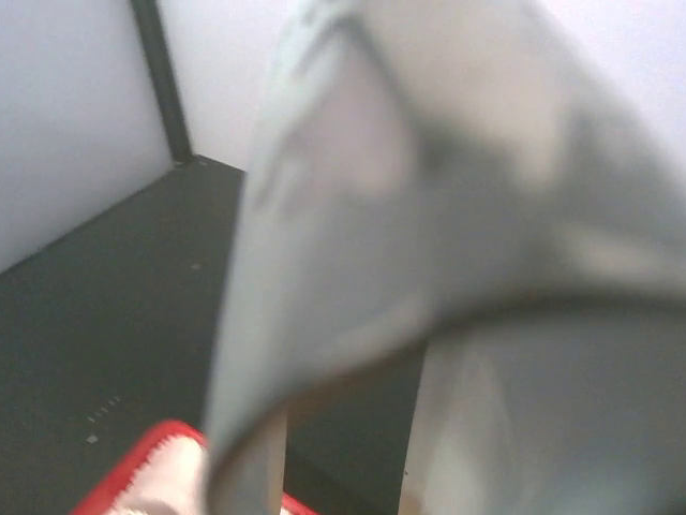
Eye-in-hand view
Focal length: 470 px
depth at pixel (258, 71):
617 mm
deeper of pixel (85, 61) and pixel (657, 137):
pixel (85, 61)
measured depth of pixel (239, 188):
693 mm
